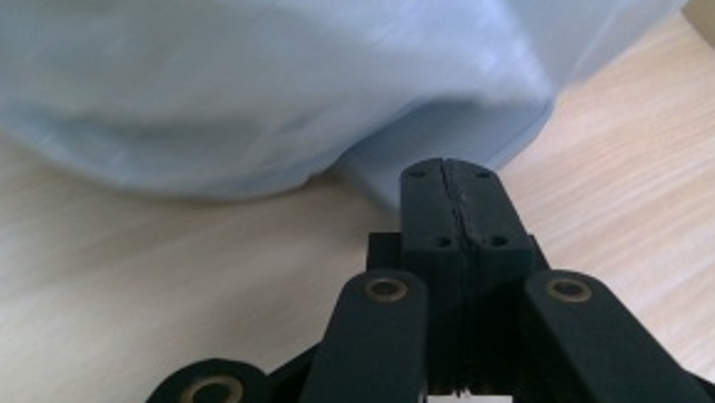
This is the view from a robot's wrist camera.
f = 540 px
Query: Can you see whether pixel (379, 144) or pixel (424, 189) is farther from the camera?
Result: pixel (379, 144)
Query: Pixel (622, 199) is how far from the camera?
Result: 18.3 cm
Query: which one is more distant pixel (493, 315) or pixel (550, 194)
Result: pixel (550, 194)
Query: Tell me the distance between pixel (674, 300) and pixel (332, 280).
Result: 11.0 cm
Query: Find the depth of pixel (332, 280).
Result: 15.9 cm
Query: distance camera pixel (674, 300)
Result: 16.6 cm
